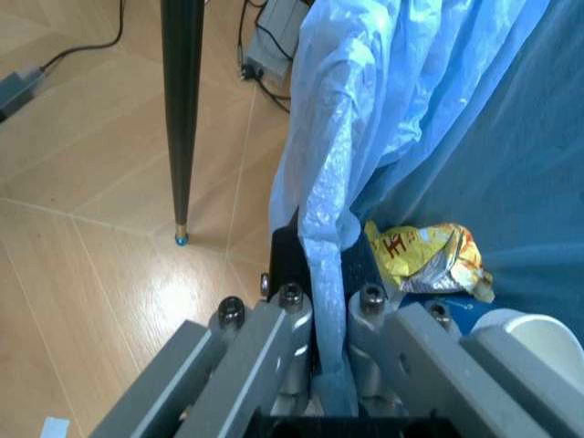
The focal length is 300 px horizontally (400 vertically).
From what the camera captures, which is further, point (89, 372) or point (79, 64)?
point (79, 64)

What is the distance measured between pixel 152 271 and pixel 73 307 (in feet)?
0.595

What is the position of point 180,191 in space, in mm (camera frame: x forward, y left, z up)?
(579, 217, 43)

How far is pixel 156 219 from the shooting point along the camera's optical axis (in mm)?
785

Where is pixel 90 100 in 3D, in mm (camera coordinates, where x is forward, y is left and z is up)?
(828, 564, 252)

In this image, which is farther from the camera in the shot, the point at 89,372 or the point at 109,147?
the point at 109,147

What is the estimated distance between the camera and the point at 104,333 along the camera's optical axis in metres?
0.694

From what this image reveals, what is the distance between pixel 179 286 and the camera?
757 mm

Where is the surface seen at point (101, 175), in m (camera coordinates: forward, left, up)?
(0.783, 0.504, 0.089)

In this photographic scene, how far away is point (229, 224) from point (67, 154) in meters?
0.445

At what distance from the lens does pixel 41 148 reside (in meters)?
0.769

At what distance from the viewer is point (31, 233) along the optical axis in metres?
0.715

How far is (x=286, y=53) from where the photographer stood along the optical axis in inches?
37.37

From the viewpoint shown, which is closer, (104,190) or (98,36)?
(104,190)

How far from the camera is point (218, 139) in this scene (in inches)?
34.69

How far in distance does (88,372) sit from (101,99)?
21.60 inches

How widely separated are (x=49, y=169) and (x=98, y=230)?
17.9 centimetres

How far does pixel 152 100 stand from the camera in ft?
2.841

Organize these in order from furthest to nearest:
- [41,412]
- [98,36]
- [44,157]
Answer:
[98,36], [44,157], [41,412]

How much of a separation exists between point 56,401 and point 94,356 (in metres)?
0.092

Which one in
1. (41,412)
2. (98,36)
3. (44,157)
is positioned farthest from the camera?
(98,36)

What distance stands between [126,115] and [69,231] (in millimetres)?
278

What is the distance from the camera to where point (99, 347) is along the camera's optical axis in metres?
0.685
